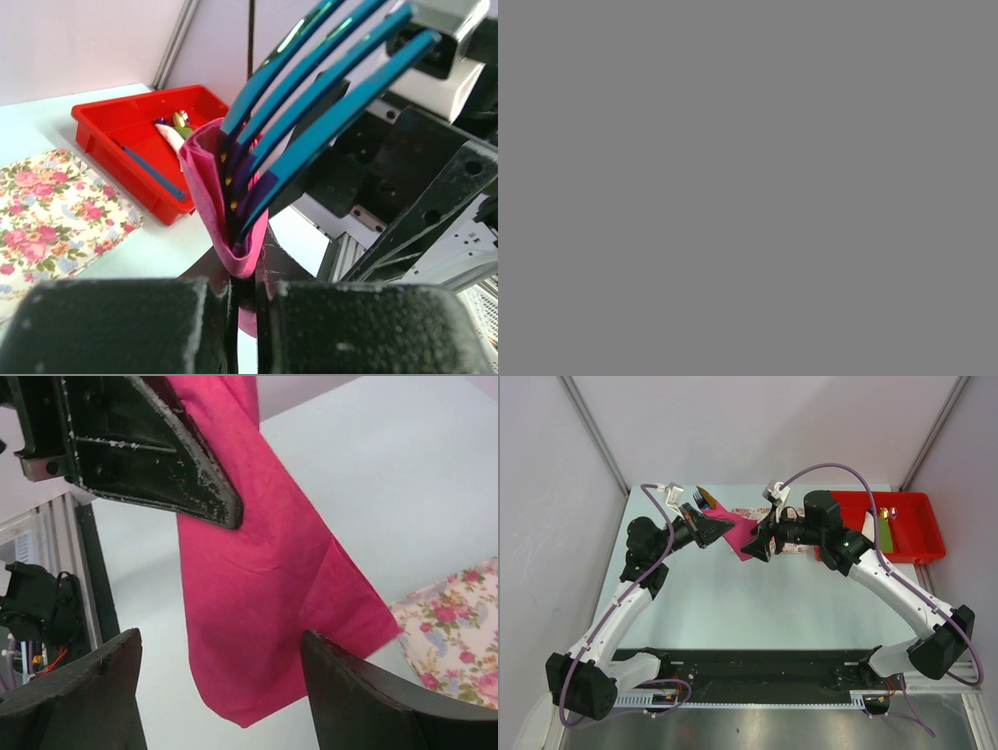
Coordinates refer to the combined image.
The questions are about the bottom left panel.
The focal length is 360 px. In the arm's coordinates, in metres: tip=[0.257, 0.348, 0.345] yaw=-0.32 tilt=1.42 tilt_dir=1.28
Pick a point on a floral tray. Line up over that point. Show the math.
Floral tray: at (464, 622)
Going straight down, the gripper lands at: (225, 645)
Gap right in the image ≈ 0.236 m
Gap up in the image ≈ 0.129 m
Image right, in the arm's axes = (cos(yaw), sin(yaw)) = (cos(-0.32), sin(-0.32)) = (0.949, -0.315)
Image up, in the arm's axes = (-sin(yaw), cos(yaw)) = (0.315, 0.949)
Move = gap right × image right + gap up × image up = 0.236 × (0.949, -0.315) + 0.129 × (0.315, 0.949) = (0.265, 0.048) m
New position = tip + move = (0.257, 0.348) + (0.265, 0.048) = (0.522, 0.396) m
Length of the move = √(0.265² + 0.048²) = 0.269 m
Lined up before the move (within 0.02 m)? 0.269 ≥ 0.02, so no
